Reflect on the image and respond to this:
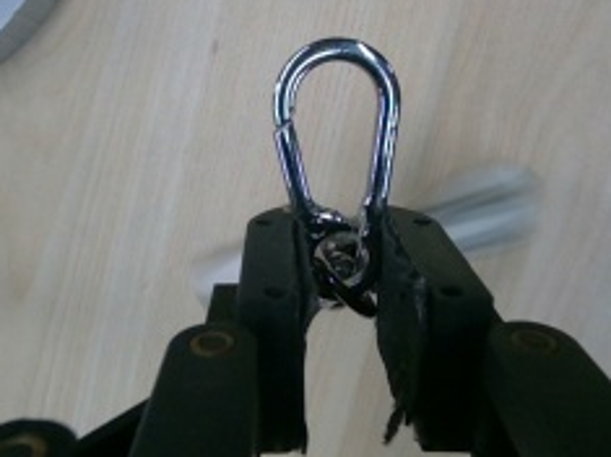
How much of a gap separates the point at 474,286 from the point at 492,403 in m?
0.016

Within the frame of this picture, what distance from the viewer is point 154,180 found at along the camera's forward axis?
206 millimetres

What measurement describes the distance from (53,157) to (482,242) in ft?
0.522

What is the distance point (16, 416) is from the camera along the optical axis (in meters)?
0.224

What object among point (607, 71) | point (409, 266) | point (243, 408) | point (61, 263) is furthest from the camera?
point (61, 263)

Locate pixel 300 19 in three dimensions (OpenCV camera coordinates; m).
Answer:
(-0.002, -0.072, 0.193)

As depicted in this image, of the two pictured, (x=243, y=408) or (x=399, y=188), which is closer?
(x=243, y=408)

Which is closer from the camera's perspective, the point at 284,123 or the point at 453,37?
the point at 284,123

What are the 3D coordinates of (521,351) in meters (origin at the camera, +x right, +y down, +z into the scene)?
(0.027, 0.015, 0.071)

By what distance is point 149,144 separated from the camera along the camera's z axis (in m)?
0.204

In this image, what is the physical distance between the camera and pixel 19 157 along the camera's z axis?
0.210 meters

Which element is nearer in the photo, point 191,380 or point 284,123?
point 191,380

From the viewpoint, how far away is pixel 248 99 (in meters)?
0.198

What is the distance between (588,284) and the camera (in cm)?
19.4

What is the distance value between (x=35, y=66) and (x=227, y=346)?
0.177m

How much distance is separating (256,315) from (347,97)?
0.132m

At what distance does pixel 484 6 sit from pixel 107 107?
0.137m

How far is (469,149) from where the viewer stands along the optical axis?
19.3cm

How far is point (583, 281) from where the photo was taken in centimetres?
19.4

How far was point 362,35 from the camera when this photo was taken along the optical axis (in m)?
0.192

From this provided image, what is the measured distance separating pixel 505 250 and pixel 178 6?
143mm

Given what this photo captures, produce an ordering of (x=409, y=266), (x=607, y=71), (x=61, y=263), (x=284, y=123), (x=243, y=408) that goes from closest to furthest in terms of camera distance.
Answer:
1. (x=243, y=408)
2. (x=409, y=266)
3. (x=284, y=123)
4. (x=607, y=71)
5. (x=61, y=263)

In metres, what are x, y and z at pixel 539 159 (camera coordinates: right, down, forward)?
(0.079, -0.023, 0.191)
